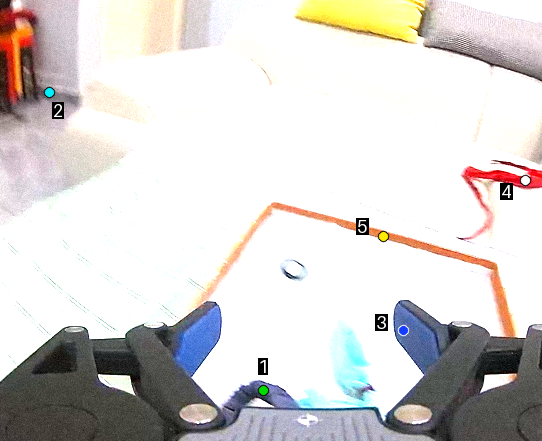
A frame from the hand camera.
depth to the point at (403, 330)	0.121 m
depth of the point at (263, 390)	0.234 m
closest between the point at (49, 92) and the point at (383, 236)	the point at (383, 236)
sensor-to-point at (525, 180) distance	0.669 m
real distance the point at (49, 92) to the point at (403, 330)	2.725 m
